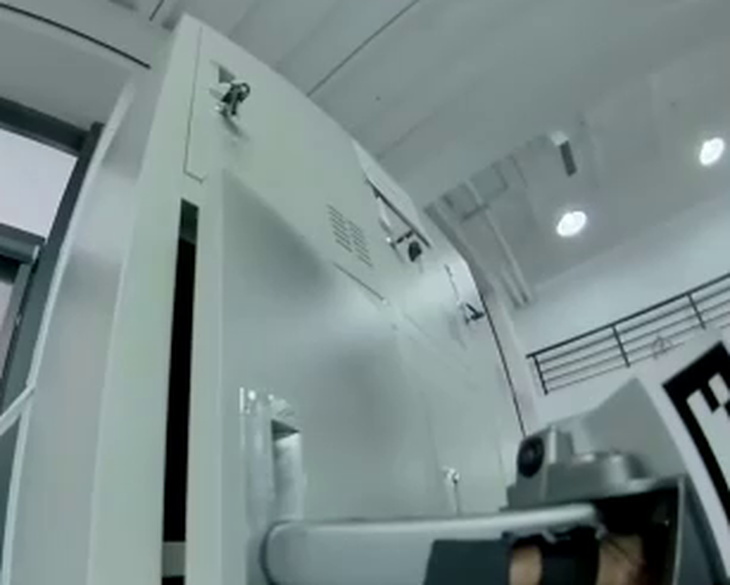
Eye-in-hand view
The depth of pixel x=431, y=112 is 73.5 inches.
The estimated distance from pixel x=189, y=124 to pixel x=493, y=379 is 27.0 inches.
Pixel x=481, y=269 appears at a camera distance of 239.6 inches.
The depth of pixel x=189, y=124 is 11.2 inches.
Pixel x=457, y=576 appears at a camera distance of 3.3 inches.
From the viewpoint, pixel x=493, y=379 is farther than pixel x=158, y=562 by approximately 25.9 inches.
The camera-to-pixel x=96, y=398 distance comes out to 4.5 inches.
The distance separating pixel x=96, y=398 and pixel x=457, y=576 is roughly 5.8 inches.
